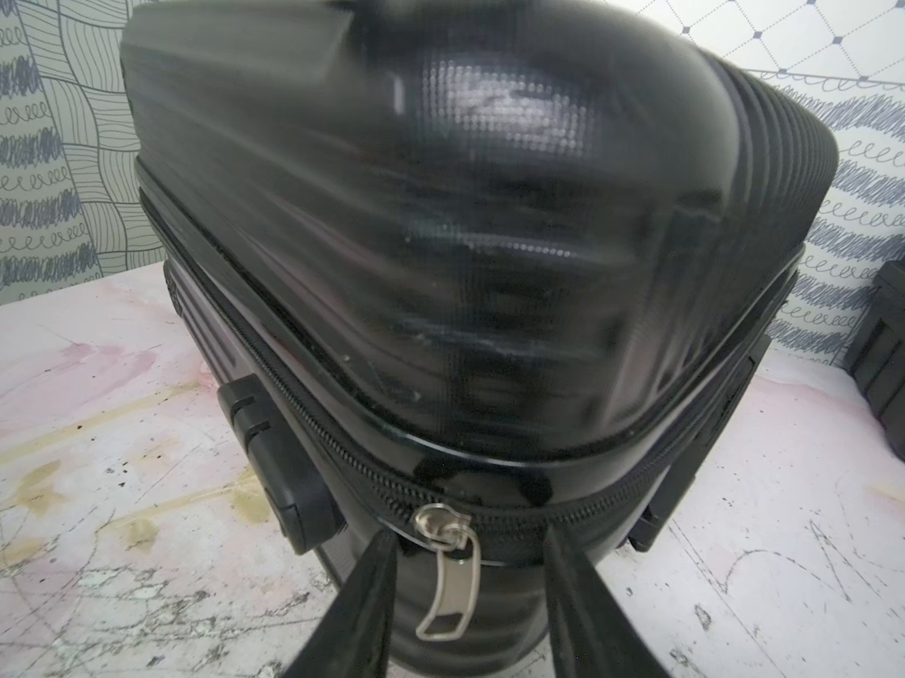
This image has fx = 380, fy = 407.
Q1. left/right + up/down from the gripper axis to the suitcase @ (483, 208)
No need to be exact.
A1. It's 3 mm to the right and 76 mm up.

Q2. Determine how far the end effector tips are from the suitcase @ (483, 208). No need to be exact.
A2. 76 mm in a straight line.

